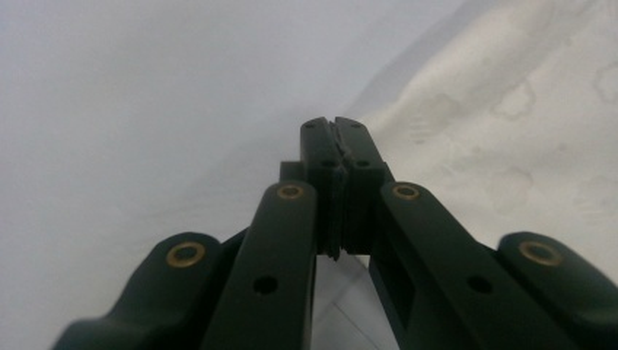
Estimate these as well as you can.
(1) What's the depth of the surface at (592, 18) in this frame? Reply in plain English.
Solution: Roughly 0.137 m from the viewpoint.
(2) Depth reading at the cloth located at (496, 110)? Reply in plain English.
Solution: About 0.124 m from the camera.
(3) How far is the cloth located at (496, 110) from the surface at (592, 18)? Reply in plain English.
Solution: ~0.066 m
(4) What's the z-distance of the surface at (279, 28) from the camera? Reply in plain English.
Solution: Somewhere near 0.128 m.
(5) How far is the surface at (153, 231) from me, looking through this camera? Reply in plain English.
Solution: The surface at (153, 231) sits about 0.110 m away.
